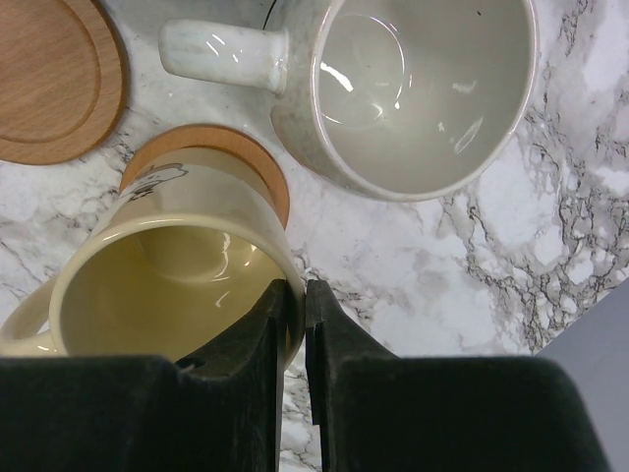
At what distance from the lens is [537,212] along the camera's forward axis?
0.868 feet

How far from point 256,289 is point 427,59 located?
135 millimetres

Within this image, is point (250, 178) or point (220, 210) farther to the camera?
point (250, 178)

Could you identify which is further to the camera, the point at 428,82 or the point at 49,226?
the point at 49,226

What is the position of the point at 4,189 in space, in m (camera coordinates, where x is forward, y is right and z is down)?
(0.192, -0.156, -0.024)

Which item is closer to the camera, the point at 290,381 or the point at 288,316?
the point at 288,316

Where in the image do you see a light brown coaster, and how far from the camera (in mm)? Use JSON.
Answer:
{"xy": [207, 136], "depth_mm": 194}

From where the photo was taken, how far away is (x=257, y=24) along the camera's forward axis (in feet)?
0.603

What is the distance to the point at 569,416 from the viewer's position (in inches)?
1.25

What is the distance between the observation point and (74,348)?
128 mm

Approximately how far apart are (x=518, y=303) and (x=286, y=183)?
0.680 feet

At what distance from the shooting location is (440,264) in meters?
0.266

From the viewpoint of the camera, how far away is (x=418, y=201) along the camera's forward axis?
0.450ft

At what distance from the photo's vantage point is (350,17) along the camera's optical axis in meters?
0.188

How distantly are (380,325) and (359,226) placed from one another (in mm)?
82

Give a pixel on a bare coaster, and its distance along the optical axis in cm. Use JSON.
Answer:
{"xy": [49, 78], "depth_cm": 17.1}

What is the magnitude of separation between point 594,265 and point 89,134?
0.350 m

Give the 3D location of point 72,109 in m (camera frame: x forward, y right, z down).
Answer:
(0.177, -0.113, -0.059)

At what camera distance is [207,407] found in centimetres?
4.6

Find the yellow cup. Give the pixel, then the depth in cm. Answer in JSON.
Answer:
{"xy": [167, 284], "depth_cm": 18.9}

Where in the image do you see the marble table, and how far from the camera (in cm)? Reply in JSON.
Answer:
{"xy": [472, 255], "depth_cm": 26.9}
